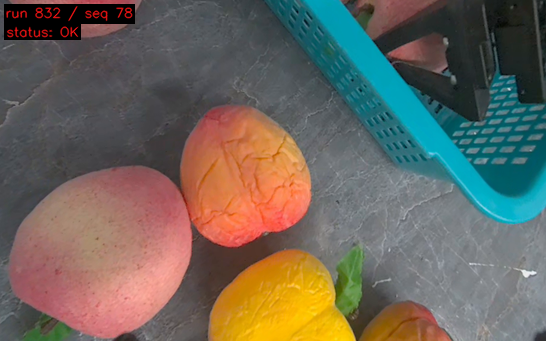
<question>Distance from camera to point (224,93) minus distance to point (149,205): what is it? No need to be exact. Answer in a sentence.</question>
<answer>Compared with point (149,205), point (224,93) is farther from the lens by 78 mm.</answer>
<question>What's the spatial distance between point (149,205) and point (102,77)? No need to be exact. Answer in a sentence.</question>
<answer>The distance separating point (149,205) and point (102,77) is roughly 104 mm.</answer>
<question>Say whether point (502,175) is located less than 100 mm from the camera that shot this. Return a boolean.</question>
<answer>false</answer>
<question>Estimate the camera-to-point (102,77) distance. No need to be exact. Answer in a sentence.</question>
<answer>Looking through the camera, point (102,77) is about 261 mm away.</answer>
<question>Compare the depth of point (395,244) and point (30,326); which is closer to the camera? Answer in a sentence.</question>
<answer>Between point (395,244) and point (30,326), the lens is nearest to point (30,326).</answer>
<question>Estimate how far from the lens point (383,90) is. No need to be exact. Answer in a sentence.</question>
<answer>The estimated depth of point (383,90) from the camera is 186 mm.</answer>
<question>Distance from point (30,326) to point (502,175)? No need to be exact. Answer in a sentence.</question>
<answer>The straight-line distance between point (502,175) and point (30,326) is 264 mm.</answer>
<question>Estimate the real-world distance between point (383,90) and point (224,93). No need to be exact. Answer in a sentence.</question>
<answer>The Euclidean distance from point (383,90) to point (224,93) measures 124 mm.</answer>
